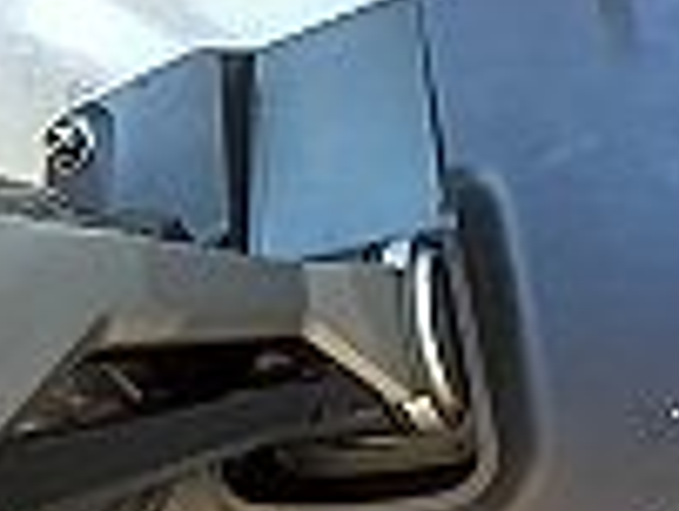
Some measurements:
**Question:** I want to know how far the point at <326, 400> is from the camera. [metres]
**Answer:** 0.281

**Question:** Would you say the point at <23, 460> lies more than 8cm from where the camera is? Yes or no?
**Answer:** Yes.

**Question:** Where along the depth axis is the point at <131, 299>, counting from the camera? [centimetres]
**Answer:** 17.5

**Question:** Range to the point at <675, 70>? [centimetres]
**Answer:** 37.9

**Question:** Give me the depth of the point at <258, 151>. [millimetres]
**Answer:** 556

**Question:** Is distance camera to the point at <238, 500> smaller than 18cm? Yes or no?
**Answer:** No.

